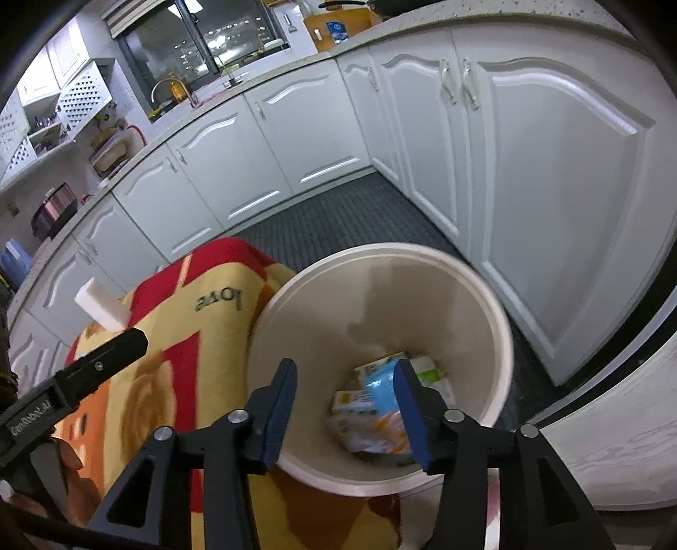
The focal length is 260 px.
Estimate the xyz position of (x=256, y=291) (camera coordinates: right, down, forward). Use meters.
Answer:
(-0.095, -0.010, 0.286)

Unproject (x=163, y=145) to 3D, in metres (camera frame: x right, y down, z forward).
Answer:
(-0.888, -0.777, 0.911)

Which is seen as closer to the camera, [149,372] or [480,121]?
[149,372]

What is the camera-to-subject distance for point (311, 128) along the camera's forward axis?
1095 mm

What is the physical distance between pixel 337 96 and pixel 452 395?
131.2 cm

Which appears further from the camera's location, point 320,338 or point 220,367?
point 320,338

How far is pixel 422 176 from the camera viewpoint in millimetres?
781

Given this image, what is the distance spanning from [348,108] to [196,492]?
4.712 ft

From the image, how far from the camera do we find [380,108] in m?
0.77

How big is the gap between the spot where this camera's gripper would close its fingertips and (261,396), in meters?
0.05

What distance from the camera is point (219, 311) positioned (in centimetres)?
22.7

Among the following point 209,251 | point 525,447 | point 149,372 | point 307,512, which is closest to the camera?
point 525,447

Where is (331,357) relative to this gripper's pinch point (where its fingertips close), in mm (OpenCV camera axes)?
(-15, 53, 276)

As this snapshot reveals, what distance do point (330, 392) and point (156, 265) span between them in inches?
56.82

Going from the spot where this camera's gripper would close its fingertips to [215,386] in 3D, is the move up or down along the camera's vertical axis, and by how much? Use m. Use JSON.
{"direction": "down", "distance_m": 0.030}

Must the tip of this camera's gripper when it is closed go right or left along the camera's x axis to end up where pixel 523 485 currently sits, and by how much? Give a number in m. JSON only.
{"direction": "right", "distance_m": 0.048}

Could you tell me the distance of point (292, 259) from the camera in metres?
1.10

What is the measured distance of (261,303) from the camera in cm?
29.5

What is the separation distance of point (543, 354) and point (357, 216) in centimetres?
92.8

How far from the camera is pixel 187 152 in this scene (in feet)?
3.24

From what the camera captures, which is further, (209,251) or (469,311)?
(209,251)

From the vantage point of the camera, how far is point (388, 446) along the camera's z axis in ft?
0.99

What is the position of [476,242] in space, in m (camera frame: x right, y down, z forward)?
(0.369, -0.159, 0.631)

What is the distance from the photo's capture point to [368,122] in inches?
38.78

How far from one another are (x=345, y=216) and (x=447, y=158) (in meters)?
0.65

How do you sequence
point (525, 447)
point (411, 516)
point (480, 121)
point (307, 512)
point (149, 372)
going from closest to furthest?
point (525, 447) → point (307, 512) → point (149, 372) → point (480, 121) → point (411, 516)

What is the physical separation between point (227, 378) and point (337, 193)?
51.37 inches
